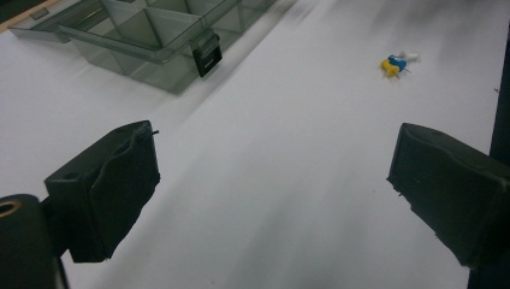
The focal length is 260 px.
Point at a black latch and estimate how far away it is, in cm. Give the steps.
Pixel: (207, 57)
Opposite edges: (202, 33), (213, 66)
Apparent span = √((213 − 202)² + (66 − 33)²) = 35 px
Physical span ≈ 2.8 cm
Depth = focal length × physical span ÷ apparent span = 260 × 2.8 ÷ 35 = 20.8 cm
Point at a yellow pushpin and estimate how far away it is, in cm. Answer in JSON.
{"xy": [392, 69], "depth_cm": 19.3}
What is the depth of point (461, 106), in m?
0.170
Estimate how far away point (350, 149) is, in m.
0.161
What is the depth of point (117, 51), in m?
0.197
